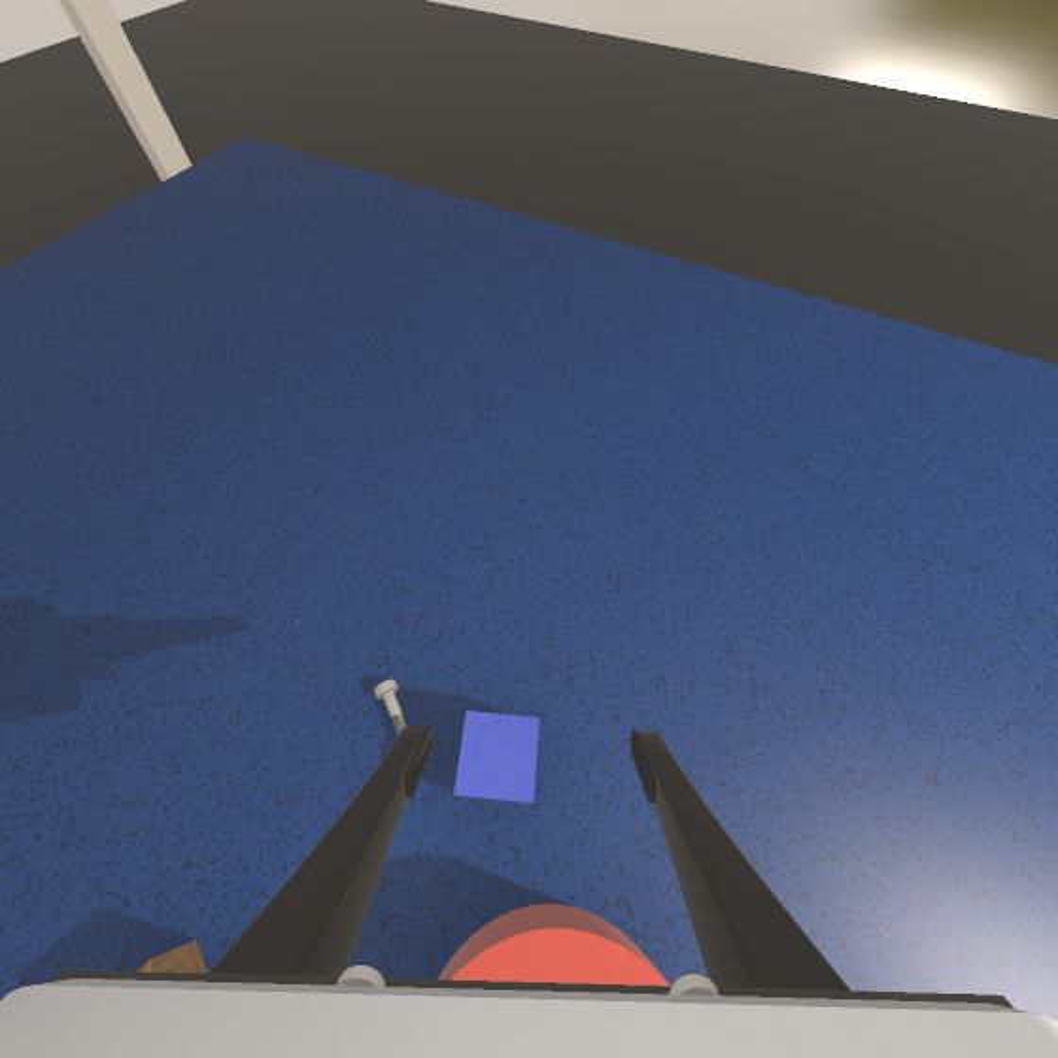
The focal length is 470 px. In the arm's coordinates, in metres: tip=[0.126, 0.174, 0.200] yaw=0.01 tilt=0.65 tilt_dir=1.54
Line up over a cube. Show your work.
Cube: at (497, 756)
Going straight down, the gripper lands at: (524, 766)
Offset right in the picture ≈ -0.012 m
Offset up in the picture ≈ 0.003 m
Picture right, in the arm's axes = (cos(yaw), sin(yaw)) = (cos(0.01), sin(0.01)) = (1.000, 0.010)
Picture up, in the arm's axes = (-sin(yaw), cos(yaw)) = (-0.010, 1.000)
Move = offset right · picture right + offset up · picture up = -0.012 · (1.000, 0.010) + 0.003 · (-0.010, 1.000) = (-0.012, 0.003) m
Goal = tip + move = (0.126, 0.174) + (-0.012, 0.003) = (0.114, 0.177) m
Length of the move = √((-0.012)² + 0.003²) = 0.012 m
Lined up to begin with (within 0.02 m)? 0.012 < 0.02, so yes
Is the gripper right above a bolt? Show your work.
Bolt: at (392, 703)
Going straight down, the gripper lands at: (524, 766)
Offset right in the picture ≈ -0.069 m
Offset up in the picture ≈ 0.030 m
Picture right, in the arm's axes = (cos(yaw), sin(yaw)) = (cos(0.01), sin(0.01)) = (1.000, 0.010)
Picture up, in the arm's axes = (-sin(yaw), cos(yaw)) = (-0.010, 1.000)
Move = offset right · picture right + offset up · picture up = -0.069 · (1.000, 0.010) + 0.030 · (-0.010, 1.000) = (-0.069, 0.029) m
Goal = tip + move = (0.126, 0.174) + (-0.069, 0.029) = (0.057, 0.203) m
Length of the move = √((-0.069)² + 0.029²) = 0.075 m
Lined up (within 0.02 m)? 0.075 ≥ 0.02, so no
